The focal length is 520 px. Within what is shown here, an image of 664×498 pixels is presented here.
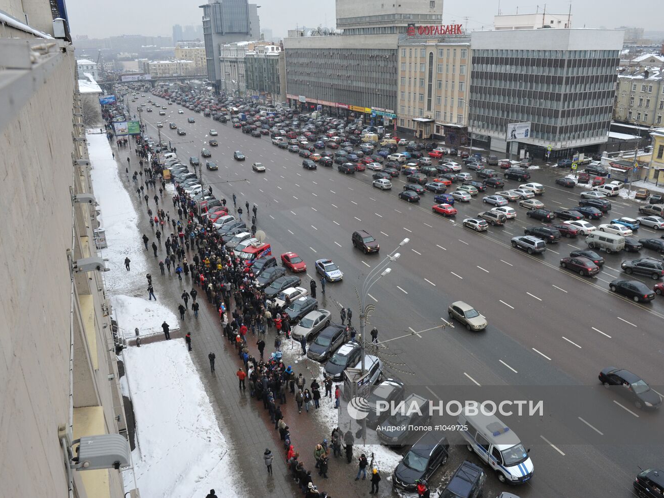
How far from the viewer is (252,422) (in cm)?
1935

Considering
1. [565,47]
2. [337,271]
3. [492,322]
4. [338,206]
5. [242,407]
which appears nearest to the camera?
[242,407]

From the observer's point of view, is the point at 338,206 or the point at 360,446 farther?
the point at 338,206

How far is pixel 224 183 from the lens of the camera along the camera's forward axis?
2194 inches

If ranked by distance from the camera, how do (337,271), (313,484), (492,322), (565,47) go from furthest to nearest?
(565,47), (337,271), (492,322), (313,484)

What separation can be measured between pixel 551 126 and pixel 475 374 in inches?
1820

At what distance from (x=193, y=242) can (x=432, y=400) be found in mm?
22785

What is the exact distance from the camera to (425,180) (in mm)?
52958

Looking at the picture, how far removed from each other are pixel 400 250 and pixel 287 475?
20.8m

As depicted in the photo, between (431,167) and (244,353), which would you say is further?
(431,167)

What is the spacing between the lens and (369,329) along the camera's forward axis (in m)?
25.4

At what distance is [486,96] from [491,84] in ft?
4.96

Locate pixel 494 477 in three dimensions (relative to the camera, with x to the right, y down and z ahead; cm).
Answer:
(510, 717, 1635)

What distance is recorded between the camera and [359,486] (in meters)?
16.3

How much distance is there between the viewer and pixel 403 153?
2518 inches

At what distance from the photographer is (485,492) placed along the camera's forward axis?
51.7ft

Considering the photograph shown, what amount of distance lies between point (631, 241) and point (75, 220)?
1300 inches

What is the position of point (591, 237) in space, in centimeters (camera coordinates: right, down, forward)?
(1728, -80, 3465)

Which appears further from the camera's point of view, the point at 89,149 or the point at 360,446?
the point at 89,149

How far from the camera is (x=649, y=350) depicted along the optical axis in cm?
2241

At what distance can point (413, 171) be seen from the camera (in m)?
55.7

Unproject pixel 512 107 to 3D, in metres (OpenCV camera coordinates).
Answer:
(21.87, -17.11, 62.94)

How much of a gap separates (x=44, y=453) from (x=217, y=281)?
82.8 ft
